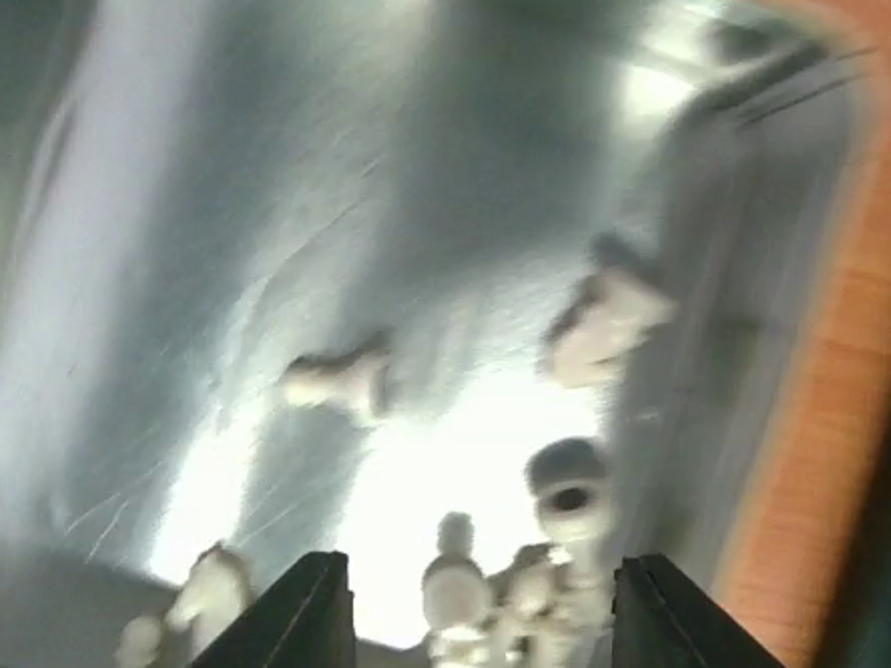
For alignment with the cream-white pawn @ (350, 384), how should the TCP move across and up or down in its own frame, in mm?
left by 32mm, down by 22mm
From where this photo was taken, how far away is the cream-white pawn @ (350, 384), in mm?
188mm
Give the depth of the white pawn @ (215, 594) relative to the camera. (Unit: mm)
180mm
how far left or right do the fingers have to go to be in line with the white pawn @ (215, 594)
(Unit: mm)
left by 62mm
